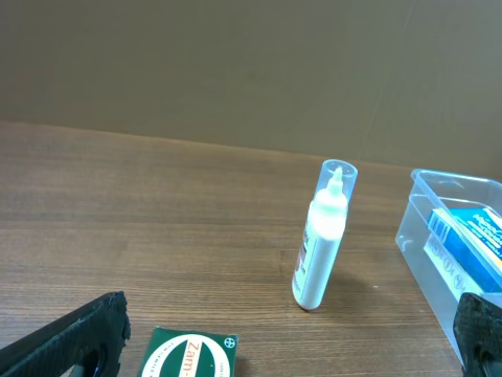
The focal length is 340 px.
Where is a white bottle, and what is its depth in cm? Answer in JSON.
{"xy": [328, 207], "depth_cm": 27.5}
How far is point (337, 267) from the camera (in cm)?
37.5
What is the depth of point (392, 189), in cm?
57.7
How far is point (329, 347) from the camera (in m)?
0.29
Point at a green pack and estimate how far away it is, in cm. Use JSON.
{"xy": [186, 354], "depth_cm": 22.7}
